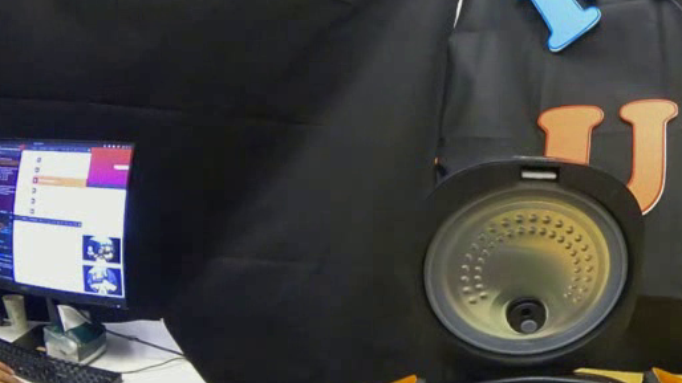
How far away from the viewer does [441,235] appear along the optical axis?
0.340m

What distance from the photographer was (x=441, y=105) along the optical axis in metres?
1.059

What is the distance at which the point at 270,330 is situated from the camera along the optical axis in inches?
34.86

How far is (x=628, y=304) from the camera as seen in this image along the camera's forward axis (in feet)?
0.995

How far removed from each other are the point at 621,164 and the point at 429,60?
1.988 feet

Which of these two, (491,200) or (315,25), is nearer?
(491,200)

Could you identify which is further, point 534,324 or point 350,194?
point 350,194

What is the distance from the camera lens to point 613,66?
70.6 centimetres

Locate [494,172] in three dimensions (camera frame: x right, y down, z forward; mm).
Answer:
(118, -17, 309)

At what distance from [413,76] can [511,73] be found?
25.2 centimetres

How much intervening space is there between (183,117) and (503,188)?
2.377ft

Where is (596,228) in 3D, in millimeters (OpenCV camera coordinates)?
(210, 36, 301)

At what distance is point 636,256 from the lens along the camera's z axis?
28.9cm

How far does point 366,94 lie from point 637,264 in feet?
2.633

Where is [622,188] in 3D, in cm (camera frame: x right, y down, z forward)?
(21.8, -0.4, 27.5)

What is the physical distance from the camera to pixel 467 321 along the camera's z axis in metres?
0.356

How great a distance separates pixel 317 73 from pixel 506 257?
2.438 feet

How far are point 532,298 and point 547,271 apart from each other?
3.4 centimetres

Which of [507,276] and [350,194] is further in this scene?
[350,194]

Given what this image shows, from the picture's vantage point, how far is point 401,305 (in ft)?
3.220

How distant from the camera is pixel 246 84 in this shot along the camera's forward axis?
888 millimetres
